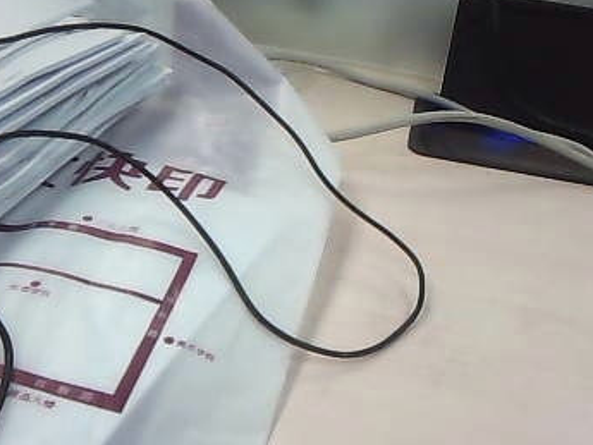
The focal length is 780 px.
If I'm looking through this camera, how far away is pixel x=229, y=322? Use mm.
Roughly 327 mm
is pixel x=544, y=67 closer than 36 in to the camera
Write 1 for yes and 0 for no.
1
